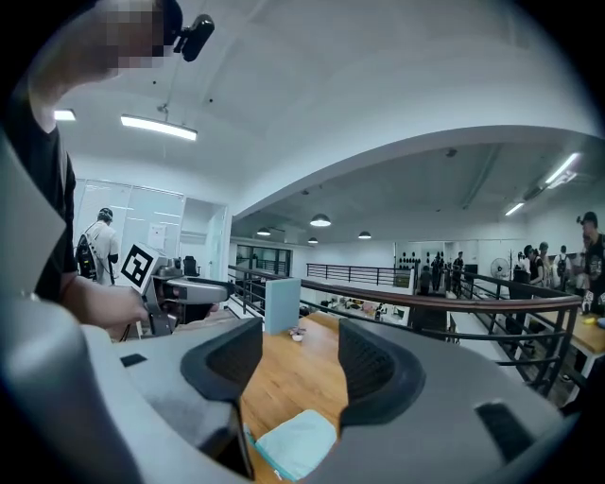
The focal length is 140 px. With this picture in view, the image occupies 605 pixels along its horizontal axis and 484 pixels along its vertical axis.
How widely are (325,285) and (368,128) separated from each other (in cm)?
152.5

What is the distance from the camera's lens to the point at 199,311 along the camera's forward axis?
0.228m

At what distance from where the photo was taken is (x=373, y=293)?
3.223 feet

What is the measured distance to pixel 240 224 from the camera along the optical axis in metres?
5.424

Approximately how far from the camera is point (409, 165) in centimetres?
261.9

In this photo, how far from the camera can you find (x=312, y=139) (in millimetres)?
1508

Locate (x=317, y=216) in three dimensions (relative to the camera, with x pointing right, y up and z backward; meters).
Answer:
(0.359, 0.727, -3.379)

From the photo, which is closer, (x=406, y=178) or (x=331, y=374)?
(x=331, y=374)

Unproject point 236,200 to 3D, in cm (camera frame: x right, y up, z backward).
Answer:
(-151.6, 107.4, -305.5)

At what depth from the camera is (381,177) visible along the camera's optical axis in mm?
3285

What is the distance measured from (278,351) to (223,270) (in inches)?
109.27

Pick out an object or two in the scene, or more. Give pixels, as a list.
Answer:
- pouch (295, 443)

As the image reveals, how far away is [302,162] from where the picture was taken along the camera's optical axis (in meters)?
1.598

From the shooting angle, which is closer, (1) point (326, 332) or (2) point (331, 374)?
(2) point (331, 374)

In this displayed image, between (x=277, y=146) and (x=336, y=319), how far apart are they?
2.536 metres

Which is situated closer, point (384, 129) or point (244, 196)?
point (384, 129)

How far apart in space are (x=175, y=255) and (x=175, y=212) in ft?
2.774

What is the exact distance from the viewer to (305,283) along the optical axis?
146.2cm
